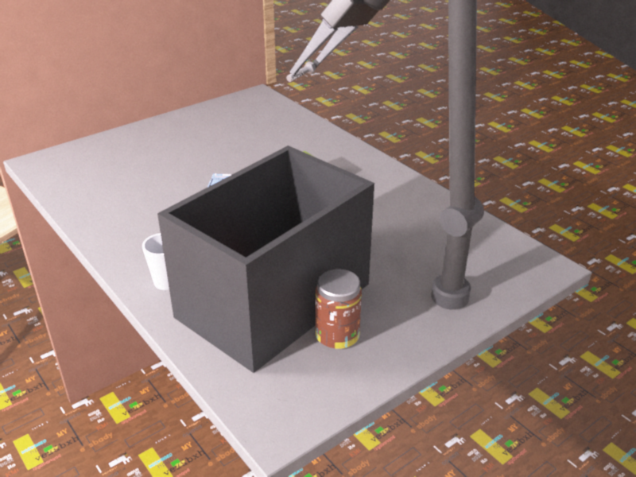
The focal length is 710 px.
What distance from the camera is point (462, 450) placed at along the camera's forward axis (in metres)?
2.044

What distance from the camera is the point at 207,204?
3.854ft

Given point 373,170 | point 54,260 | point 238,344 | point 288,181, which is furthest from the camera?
point 54,260

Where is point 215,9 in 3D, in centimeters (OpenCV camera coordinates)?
(-27.0, -59.9, 185.2)

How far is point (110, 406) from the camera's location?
217.3cm

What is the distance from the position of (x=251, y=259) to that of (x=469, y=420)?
4.424 ft

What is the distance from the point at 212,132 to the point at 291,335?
0.803 metres

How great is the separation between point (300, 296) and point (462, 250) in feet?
0.937

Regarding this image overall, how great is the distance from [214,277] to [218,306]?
0.057 metres

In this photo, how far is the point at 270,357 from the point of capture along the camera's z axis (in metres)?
1.154

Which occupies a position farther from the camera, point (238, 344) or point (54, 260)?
point (54, 260)

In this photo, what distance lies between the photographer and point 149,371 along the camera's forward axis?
2.292 metres

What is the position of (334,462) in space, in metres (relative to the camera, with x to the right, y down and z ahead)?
(0.046, 0.636, 2.009)

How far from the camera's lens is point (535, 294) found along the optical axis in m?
1.294

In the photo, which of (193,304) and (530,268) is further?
(530,268)

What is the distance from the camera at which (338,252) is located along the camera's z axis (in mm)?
1187

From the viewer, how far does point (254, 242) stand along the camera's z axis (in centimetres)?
131.3
